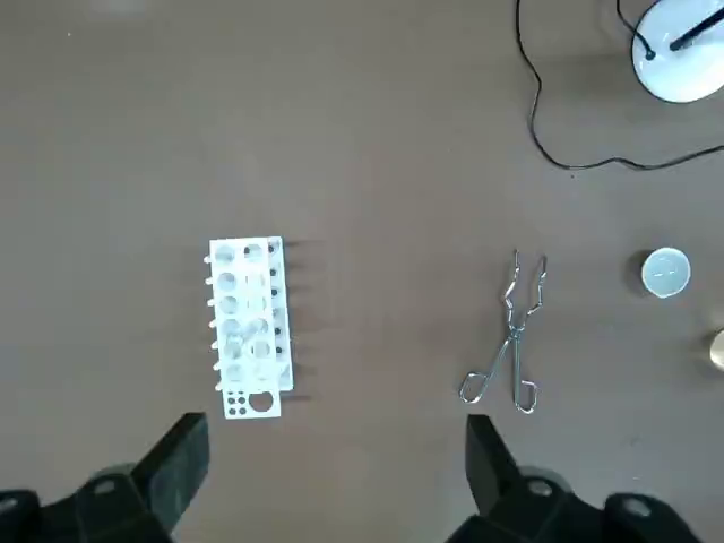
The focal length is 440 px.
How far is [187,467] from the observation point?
0.124 metres

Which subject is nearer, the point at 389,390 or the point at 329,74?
the point at 329,74

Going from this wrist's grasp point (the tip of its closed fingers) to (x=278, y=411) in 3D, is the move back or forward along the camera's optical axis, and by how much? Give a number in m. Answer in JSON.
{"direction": "forward", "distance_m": 0.385}

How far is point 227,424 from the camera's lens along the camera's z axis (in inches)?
25.28

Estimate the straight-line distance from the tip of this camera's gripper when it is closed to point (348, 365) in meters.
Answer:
0.481

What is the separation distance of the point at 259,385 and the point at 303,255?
0.186 metres

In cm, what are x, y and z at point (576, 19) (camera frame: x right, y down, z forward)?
(28.2, -34.3, 57.7)

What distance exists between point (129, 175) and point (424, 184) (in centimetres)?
40.8

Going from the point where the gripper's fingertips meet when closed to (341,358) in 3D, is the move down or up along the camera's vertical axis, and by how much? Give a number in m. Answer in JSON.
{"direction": "down", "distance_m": 0.064}

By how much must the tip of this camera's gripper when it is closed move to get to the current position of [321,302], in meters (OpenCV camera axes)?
(-0.051, -0.016, 0.465)

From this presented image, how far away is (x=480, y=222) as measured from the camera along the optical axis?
607 millimetres

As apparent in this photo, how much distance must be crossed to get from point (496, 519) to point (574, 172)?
24.06 inches

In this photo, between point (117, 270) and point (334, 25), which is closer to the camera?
point (334, 25)

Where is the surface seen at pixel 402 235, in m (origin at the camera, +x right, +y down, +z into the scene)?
(0.053, -0.058, 0.610)

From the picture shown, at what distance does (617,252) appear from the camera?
24.04 inches

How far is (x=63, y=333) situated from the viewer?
62.8 cm

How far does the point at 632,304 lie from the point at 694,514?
1.102ft

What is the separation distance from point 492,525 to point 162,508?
3.23 inches

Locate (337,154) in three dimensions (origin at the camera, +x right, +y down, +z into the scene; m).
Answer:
(-0.036, -0.168, 0.598)

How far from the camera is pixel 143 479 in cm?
10.6

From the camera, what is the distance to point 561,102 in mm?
589

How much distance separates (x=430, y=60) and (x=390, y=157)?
0.138m

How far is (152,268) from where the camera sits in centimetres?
61.7

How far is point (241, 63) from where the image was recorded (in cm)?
58.6
